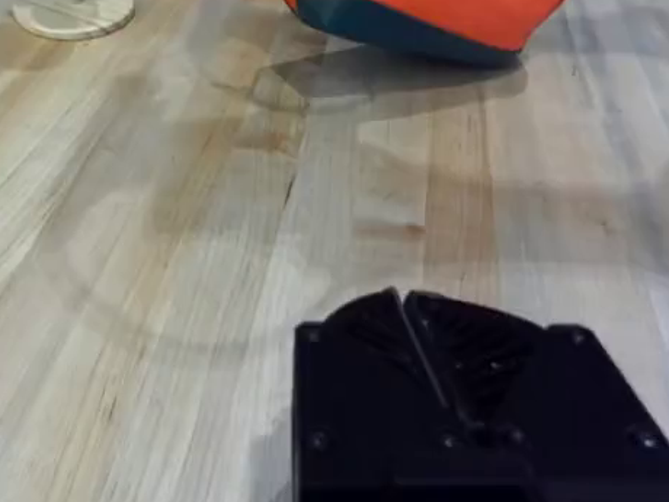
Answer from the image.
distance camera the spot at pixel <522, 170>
About 396 mm.

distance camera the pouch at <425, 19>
About 387 mm.

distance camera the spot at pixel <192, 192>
About 336 mm.

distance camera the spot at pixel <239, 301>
About 291 mm.

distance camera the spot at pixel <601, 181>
About 401 mm.

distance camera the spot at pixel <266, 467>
About 238 mm.

